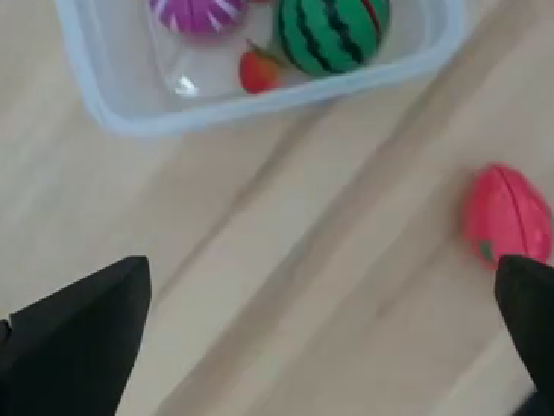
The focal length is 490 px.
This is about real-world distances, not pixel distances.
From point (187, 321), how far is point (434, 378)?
0.17m

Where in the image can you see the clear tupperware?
(251,25)

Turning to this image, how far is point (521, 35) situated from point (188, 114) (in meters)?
0.21

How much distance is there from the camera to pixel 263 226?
30.8cm

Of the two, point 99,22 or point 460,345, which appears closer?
point 99,22

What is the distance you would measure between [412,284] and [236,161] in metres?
0.14

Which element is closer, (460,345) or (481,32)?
(481,32)

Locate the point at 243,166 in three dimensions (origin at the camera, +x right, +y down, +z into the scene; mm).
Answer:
(-21, -26, 304)

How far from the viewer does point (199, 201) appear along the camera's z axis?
306 mm

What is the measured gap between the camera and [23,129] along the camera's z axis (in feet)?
0.98

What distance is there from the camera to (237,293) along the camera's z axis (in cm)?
31.3

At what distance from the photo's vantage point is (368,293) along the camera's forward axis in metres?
0.31

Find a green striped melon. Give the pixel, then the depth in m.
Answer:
(333, 15), 0.242 m

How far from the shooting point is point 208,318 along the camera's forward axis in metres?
0.31

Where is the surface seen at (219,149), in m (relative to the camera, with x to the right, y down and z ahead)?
(-0.035, -0.036, 0.302)

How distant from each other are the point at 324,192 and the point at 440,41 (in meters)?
0.12

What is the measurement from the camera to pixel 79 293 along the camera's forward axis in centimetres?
8.5

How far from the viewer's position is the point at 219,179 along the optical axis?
304mm
